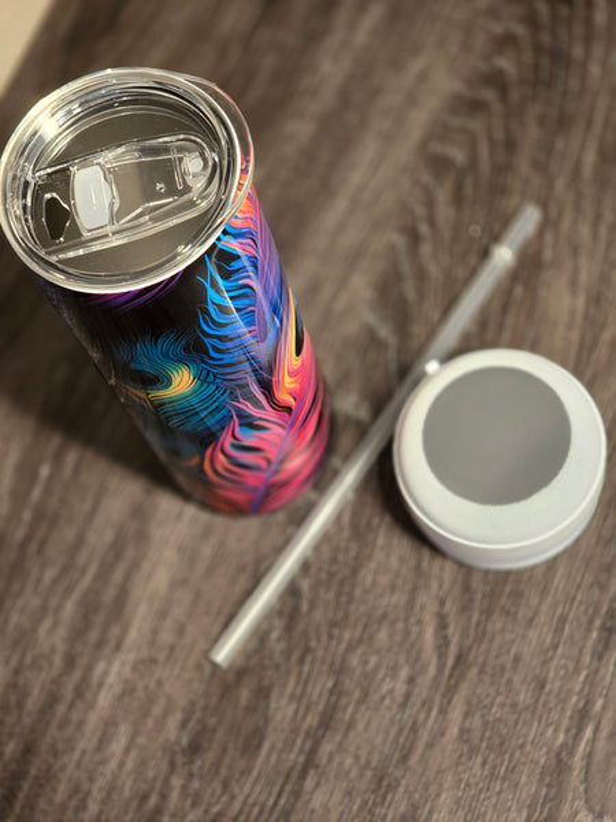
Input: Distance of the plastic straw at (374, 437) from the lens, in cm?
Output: 54.3 cm
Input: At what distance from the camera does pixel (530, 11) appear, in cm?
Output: 60.5 cm
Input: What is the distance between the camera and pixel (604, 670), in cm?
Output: 49.8 cm
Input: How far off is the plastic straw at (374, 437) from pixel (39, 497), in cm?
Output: 13.4 cm
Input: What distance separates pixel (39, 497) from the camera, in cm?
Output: 55.9 cm
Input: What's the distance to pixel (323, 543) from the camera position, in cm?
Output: 53.5 cm
